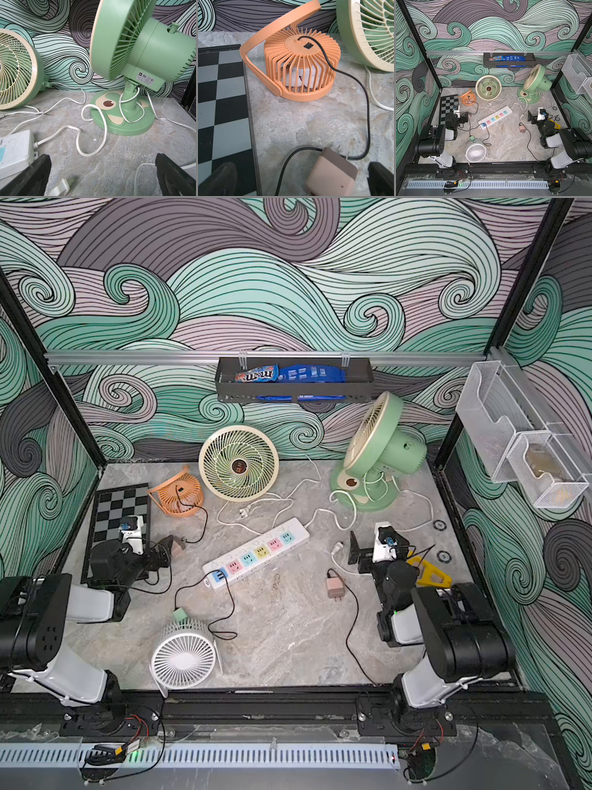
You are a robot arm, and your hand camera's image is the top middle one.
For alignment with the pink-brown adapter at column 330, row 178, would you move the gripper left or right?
Right
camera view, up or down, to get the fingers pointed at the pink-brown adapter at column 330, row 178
Down
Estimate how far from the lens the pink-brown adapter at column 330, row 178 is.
0.135 m
